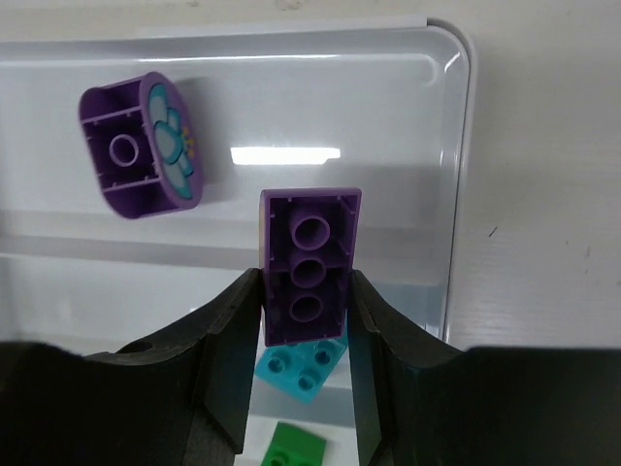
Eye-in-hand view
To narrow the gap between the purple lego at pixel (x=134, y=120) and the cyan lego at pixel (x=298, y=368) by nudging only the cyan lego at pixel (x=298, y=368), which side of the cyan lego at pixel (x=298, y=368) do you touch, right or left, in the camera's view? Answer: right
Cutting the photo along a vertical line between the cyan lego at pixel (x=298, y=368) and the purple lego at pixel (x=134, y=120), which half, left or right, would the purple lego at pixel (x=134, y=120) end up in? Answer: left
